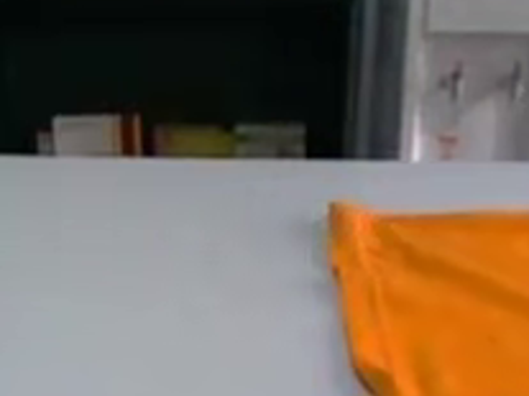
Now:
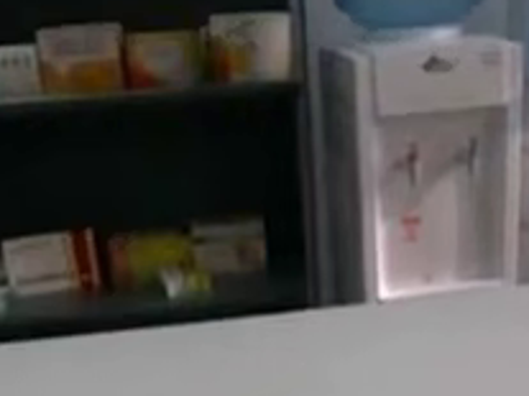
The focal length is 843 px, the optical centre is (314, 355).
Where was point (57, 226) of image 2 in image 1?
[108, 108]
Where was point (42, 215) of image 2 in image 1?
[95, 97]
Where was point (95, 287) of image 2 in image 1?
hidden
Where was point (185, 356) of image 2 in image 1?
[210, 180]
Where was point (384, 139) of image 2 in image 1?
[431, 54]
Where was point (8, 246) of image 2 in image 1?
[59, 122]
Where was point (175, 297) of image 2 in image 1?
hidden
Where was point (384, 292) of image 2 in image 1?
hidden
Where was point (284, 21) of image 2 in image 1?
out of view
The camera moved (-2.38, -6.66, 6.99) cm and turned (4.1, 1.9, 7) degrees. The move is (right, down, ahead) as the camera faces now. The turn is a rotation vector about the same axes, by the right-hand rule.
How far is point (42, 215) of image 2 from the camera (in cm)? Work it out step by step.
In image 1: (95, 97)
Lens distortion: small
Without the rotation = (95, 97) rotated by (-4.1, -1.9, -7) degrees = (43, 189)
Shift in y = 189 − 215 = -26 px
Pixels from centre = 189 − 355 = -166 px
Depth = (focal length × move down − pixels from centre × move ahead) ÷ shift = (843 × (-6.66) − (-166) × 6.99) ÷ (-26) = (-5614.38 − (-1160.34)) ÷ (-26) = -4454.04 ÷ (-26) = 171.3 cm
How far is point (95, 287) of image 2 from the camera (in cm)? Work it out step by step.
In image 1: hidden, so can't triangulate
Depth by eye ≈ 170.8 cm
